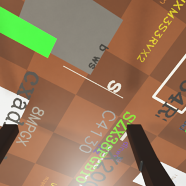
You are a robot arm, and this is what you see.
Given pixel (x=157, y=119) and pixel (x=146, y=54), the farther one from the lens is pixel (x=157, y=119).
The range from the camera to pixel (x=121, y=115) is one hundred twenty-seven millimetres.
The camera is separated from pixel (x=91, y=159) by one hundred forty-three millimetres.
The scene depth at pixel (x=131, y=73) is one hundred fourteen millimetres.
Measured from the camera, pixel (x=66, y=92) is one hundred seventeen millimetres away.
Measured point to point, pixel (x=121, y=115) and pixel (x=66, y=92) are forty-five millimetres apart.
